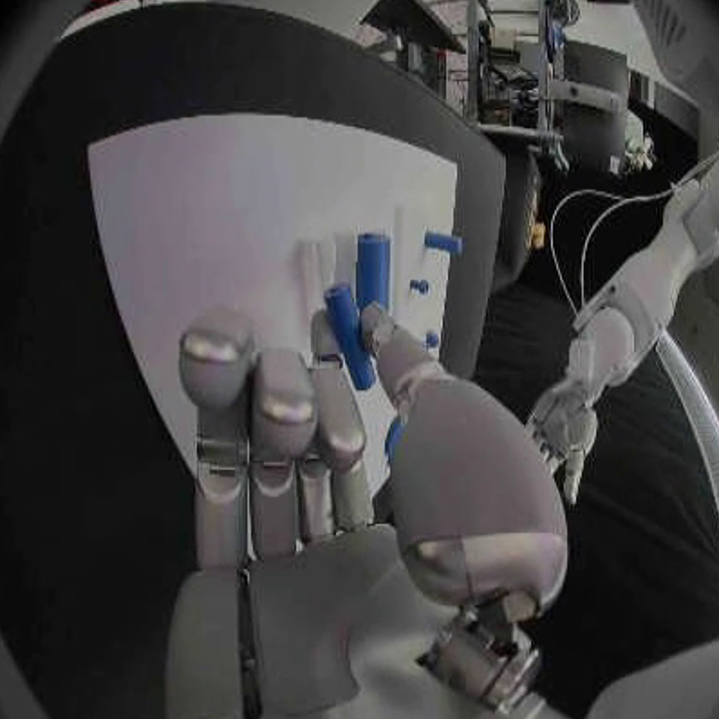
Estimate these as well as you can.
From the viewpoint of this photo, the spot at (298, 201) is 0.150 m away.
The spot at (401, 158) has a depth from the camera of 0.213 m.
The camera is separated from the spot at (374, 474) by 0.348 m.
